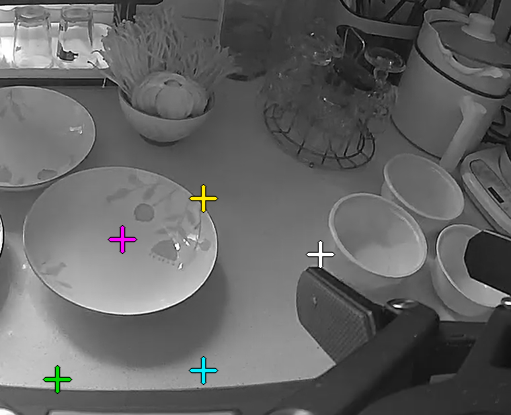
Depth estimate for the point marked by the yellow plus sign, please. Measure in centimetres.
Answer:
58 cm from the camera.
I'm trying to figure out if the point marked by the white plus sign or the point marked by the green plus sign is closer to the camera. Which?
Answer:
Looks like the point marked by the green plus sign.
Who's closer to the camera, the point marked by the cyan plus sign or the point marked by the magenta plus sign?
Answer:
Going with the point marked by the cyan plus sign.
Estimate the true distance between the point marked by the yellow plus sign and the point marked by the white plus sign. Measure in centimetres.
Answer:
15 cm or so.
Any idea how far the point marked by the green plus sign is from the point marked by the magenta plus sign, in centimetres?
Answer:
Estimated: 17 cm.
